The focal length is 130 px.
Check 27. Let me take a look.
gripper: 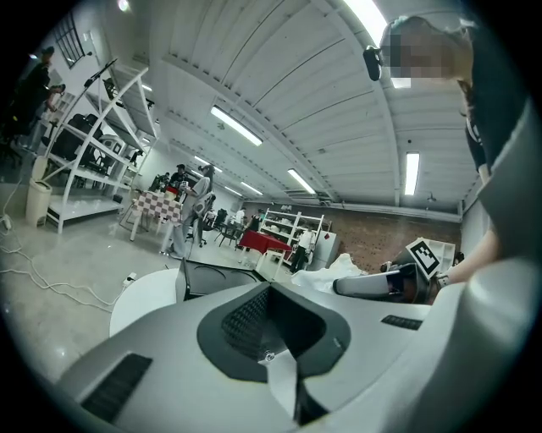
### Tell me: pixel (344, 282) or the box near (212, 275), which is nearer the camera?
Pixel (344, 282) is closer to the camera.

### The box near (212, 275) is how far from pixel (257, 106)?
2.85 metres or so.

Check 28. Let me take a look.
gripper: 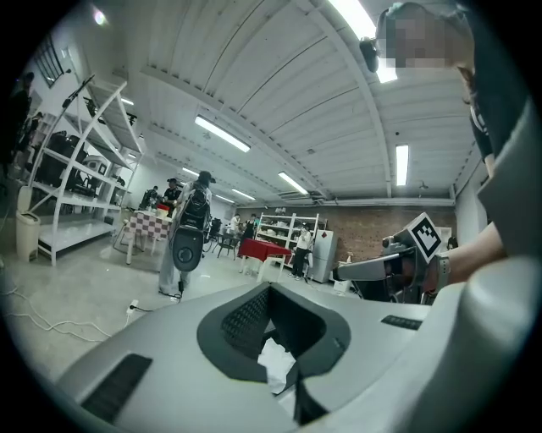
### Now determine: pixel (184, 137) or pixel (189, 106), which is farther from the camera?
It's pixel (184, 137).

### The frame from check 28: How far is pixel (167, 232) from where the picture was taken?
It's roughly 1.51 metres from the lens.

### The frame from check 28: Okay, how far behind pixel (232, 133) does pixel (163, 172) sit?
1.80 metres farther.

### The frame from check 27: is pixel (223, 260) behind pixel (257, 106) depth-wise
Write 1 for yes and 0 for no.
1

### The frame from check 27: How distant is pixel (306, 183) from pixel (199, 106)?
They're about 3.52 metres apart.

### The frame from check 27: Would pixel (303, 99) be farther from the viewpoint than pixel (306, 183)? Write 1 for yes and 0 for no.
0

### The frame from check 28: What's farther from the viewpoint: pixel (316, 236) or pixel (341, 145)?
Pixel (316, 236) is deeper.

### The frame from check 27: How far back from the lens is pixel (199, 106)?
Looks like 2.32 metres.

